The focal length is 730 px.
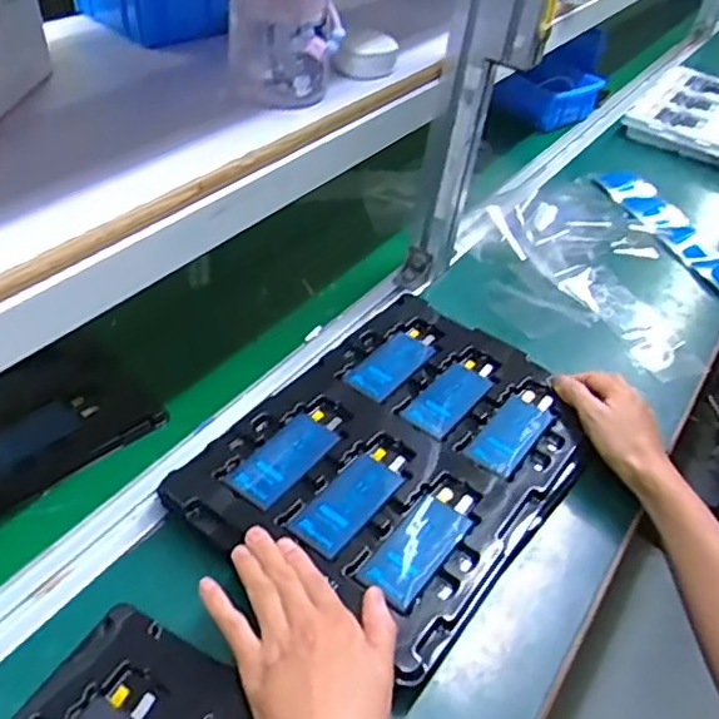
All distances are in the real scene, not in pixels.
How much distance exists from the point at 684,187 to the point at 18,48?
1.06 metres

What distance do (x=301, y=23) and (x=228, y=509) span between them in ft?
1.16

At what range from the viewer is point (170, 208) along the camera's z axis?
45.8 centimetres

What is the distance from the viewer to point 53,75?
1.879ft

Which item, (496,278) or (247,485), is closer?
(247,485)

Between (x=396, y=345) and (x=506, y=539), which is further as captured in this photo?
(x=396, y=345)

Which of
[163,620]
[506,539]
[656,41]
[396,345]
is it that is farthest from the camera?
[656,41]

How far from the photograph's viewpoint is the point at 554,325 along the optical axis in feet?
2.51

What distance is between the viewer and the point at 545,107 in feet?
3.55

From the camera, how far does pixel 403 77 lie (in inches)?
24.99

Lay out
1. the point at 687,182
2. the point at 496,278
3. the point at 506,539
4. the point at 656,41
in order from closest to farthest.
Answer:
the point at 506,539
the point at 496,278
the point at 687,182
the point at 656,41

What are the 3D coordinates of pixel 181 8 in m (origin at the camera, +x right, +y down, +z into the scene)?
(-0.155, -0.304, 0.629)

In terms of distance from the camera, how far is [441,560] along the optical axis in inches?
20.34

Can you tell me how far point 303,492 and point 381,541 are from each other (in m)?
0.07

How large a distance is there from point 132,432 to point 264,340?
155 millimetres

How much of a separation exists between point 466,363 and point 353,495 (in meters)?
0.19

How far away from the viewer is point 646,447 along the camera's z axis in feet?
1.93

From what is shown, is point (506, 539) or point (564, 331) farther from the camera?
point (564, 331)

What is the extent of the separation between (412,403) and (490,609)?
191 millimetres

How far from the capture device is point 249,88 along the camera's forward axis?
0.56 m

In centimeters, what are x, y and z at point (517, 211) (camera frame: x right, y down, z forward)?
(17.9, -16.7, 81.9)

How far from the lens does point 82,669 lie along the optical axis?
1.439ft

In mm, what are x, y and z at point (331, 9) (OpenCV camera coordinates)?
(-20, -252, 522)
